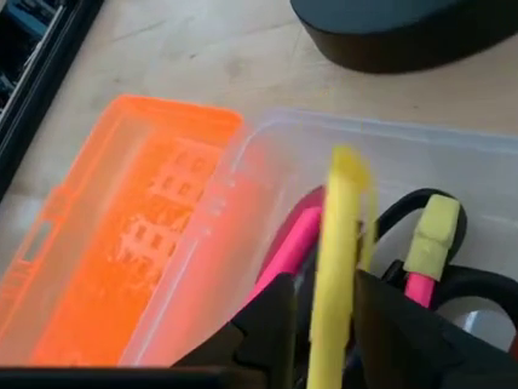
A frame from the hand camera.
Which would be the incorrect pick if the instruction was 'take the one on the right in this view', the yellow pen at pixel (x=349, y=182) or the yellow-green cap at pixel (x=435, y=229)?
the yellow pen
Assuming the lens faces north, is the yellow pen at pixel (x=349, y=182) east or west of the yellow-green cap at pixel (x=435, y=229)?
west
